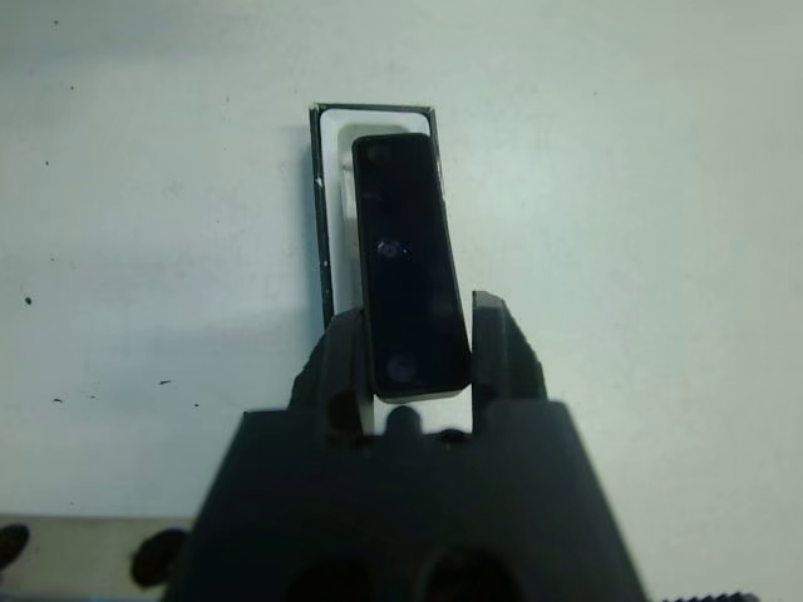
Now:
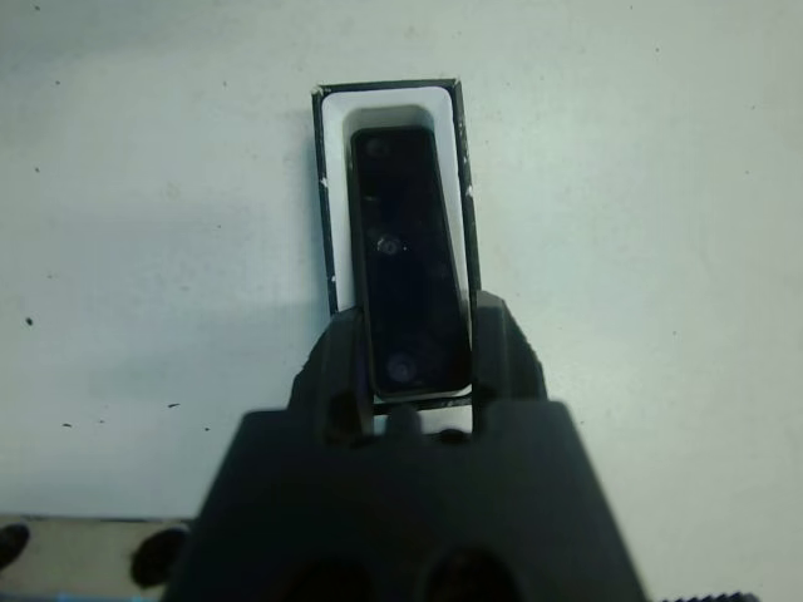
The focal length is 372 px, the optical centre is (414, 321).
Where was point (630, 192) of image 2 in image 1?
[574, 208]
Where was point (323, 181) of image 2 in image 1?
[319, 183]
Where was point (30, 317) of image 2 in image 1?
[30, 297]
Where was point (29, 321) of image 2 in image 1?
[28, 301]
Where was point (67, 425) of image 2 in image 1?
[57, 403]
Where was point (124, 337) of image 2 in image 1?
[121, 320]
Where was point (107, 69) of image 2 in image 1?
[117, 78]
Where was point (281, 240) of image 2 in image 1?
[275, 236]
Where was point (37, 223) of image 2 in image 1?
[40, 212]
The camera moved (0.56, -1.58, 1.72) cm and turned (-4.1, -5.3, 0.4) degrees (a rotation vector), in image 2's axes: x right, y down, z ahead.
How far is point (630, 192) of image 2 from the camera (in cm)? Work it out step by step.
In image 1: (574, 208)
Lens distortion: small
Without the rotation = (574, 208) rotated by (4.1, 5.3, -0.4) degrees = (620, 171)
Shift in y = 171 − 192 = -21 px
Pixels from centre = 171 − 321 = -150 px
Depth = (focal length × move down − pixels from centre × move ahead) ÷ shift = (372 × (-1.58) − (-150) × 1.72) ÷ (-21) = (-587.76 − (-258)) ÷ (-21) = -329.76 ÷ (-21) = 15.7 cm
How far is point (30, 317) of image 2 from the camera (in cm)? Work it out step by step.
In image 1: (30, 297)
Lens distortion: too large to triangulate
Estimated depth ≈ 12.8 cm
